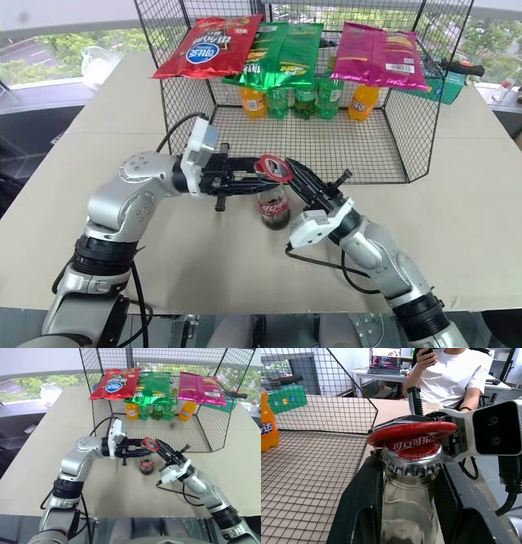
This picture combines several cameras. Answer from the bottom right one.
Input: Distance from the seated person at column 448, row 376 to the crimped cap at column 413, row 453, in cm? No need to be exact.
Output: 98 cm
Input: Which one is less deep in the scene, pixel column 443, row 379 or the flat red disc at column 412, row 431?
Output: The flat red disc at column 412, row 431
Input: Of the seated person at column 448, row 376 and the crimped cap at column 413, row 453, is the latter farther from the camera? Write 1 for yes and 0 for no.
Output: 0
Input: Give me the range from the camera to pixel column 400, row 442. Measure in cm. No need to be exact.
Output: 7 cm
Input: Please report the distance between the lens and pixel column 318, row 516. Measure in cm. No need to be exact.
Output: 22 cm
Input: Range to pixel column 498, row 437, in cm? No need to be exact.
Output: 13 cm
